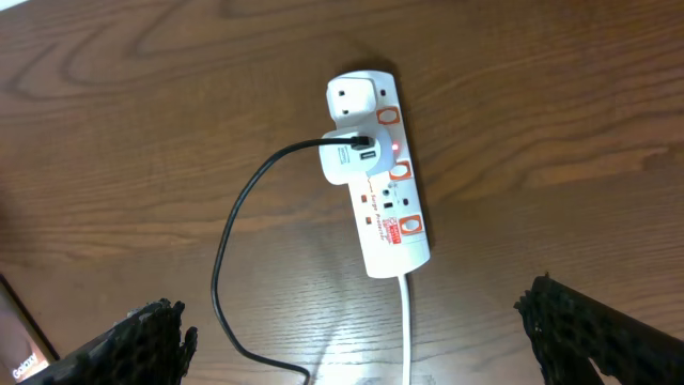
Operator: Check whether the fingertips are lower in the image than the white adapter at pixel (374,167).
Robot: Yes.
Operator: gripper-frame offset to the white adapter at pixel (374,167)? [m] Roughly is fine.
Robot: Right by 0.03 metres, down by 0.04 metres and forward by 0.23 metres.
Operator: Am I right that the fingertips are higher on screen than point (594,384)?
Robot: Yes.
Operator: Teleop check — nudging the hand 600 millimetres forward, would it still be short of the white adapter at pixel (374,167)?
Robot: No.
